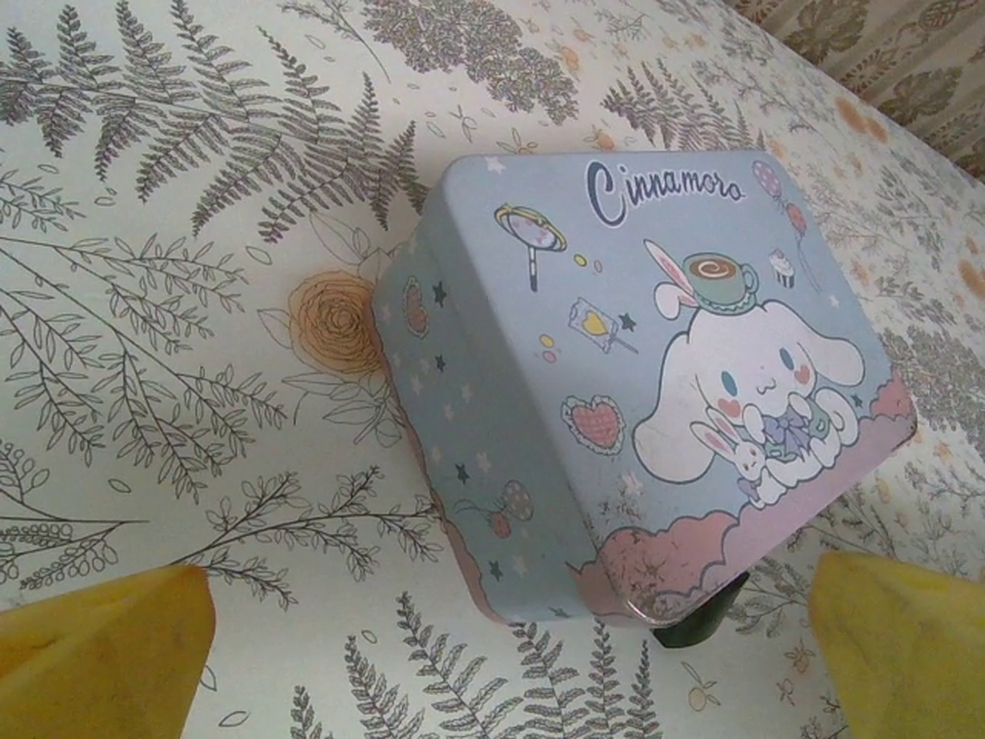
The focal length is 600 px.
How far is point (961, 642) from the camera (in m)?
0.065
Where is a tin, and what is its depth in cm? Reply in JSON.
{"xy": [648, 385], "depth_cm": 16.3}
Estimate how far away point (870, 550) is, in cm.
30.9
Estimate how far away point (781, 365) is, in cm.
19.8
